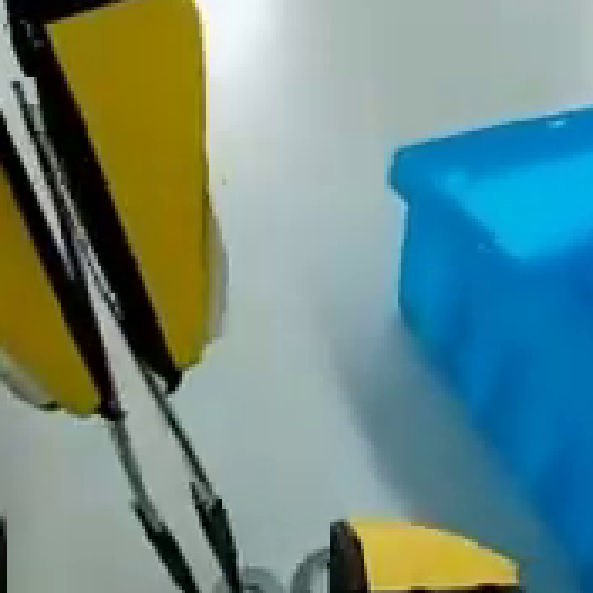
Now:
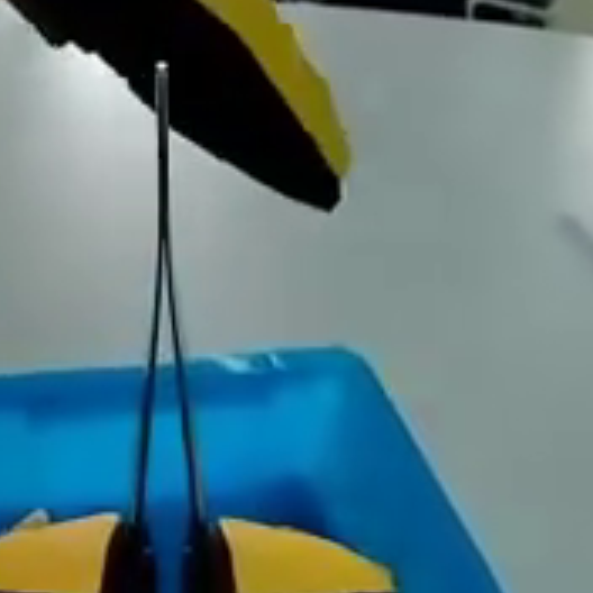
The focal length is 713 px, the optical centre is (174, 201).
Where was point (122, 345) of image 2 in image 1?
hidden
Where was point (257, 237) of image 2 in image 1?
[481, 73]
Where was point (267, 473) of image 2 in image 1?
out of view
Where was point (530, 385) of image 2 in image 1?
out of view
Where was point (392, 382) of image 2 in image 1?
out of view
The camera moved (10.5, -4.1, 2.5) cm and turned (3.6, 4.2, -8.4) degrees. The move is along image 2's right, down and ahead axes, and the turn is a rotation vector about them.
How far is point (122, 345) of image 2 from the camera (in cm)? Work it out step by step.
Same point in image 1: hidden, so can't triangulate
Depth by eye ≈ 26.7 cm
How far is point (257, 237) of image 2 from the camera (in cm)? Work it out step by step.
Same point in image 1: (481, 73)
Lens distortion: too large to triangulate
Depth by eye ≈ 34.3 cm
